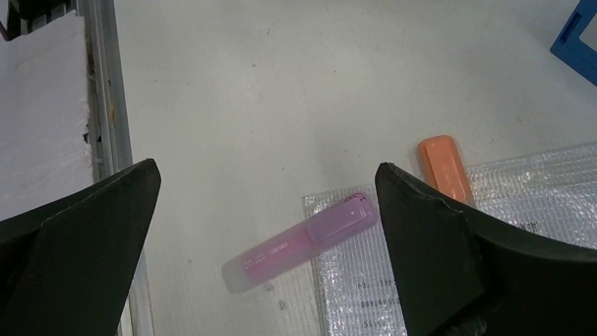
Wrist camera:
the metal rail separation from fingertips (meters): 0.315
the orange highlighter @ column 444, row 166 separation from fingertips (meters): 0.138
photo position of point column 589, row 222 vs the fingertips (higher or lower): lower
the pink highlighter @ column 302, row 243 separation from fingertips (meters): 0.124
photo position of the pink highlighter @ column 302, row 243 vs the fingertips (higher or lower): lower
